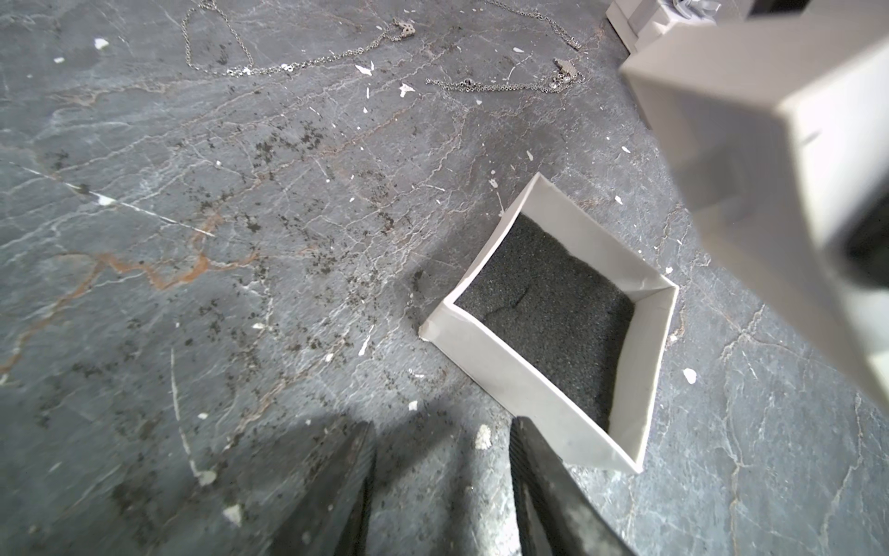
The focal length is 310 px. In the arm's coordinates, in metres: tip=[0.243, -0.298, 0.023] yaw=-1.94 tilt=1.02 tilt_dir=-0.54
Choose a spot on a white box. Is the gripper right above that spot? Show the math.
White box: pixel (501, 371)
Where the gripper would land: (434, 442)
Error right in the image ≈ 0.017 m
Error up in the image ≈ 0.018 m
Image right, in the arm's axes = (cos(yaw), sin(yaw)) = (cos(-1.94), sin(-1.94)) = (-0.361, -0.933)
Image up, in the arm's axes = (-sin(yaw), cos(yaw)) = (0.933, -0.361)
Move = error right · image right + error up · image up = 0.017 · (-0.361, -0.933) + 0.018 · (0.933, -0.361) = (0.011, -0.022) m
Goal = tip + move = (0.243, -0.298) + (0.011, -0.022) = (0.254, -0.320) m
Distance to move = √(0.011² + (-0.022)²) = 0.025 m
Lined up (within 0.02 m)? 0.025 ≥ 0.02, so no
